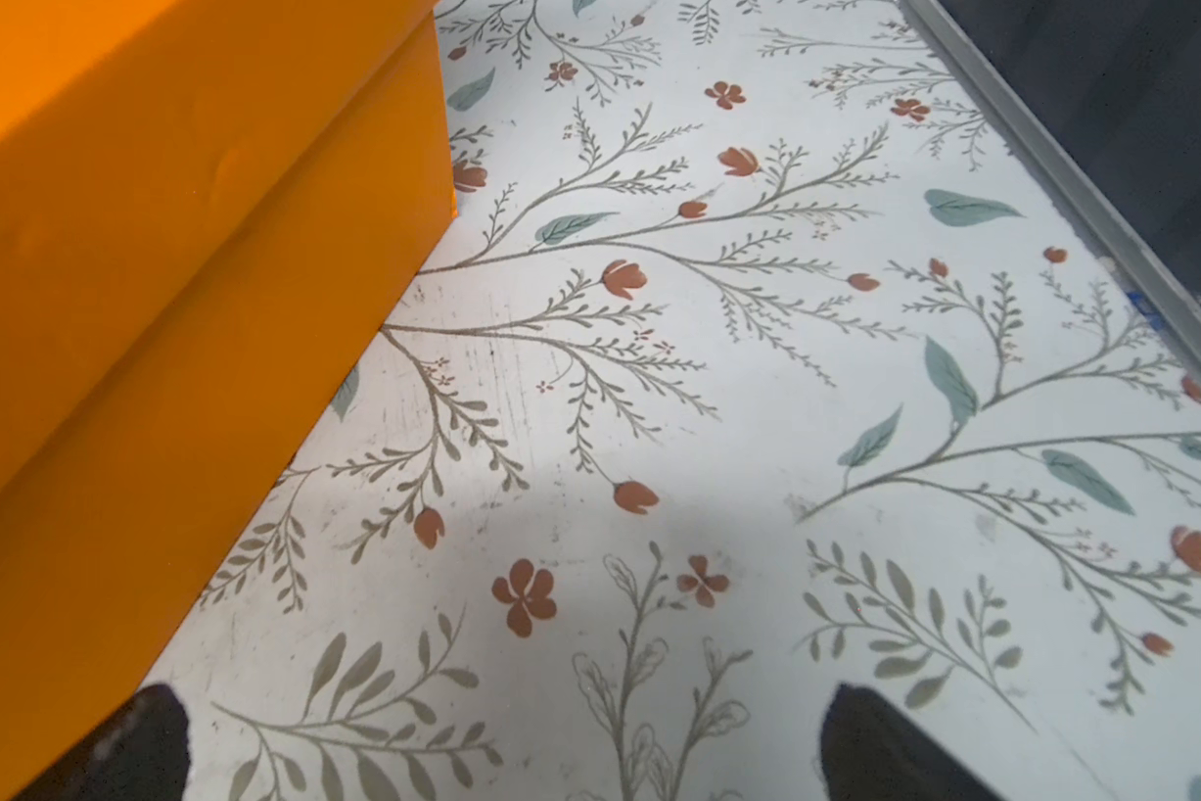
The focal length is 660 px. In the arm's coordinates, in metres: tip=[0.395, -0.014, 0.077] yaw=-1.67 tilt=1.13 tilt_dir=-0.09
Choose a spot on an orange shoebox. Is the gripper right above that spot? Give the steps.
Orange shoebox: at (23, 93)
Spot straight below the gripper: (520, 790)
Gap right in the picture: about -0.072 m
Gap up in the picture: about 0.066 m
Picture right, in the arm's axes = (cos(yaw), sin(yaw)) = (cos(-1.67), sin(-1.67)) = (-0.099, -0.995)
Picture up, in the arm's axes = (-sin(yaw), cos(yaw)) = (0.995, -0.099)
Move = gap right * picture right + gap up * picture up = -0.072 * (-0.099, -0.995) + 0.066 * (0.995, -0.099) = (0.073, 0.065) m
Goal = tip + move = (0.395, -0.014) + (0.073, 0.065) = (0.468, 0.051) m
Length of the move = sqrt(0.073^2 + 0.065^2) = 0.098 m
Lined up (within 0.02 m)? 0.098 >= 0.02, so no
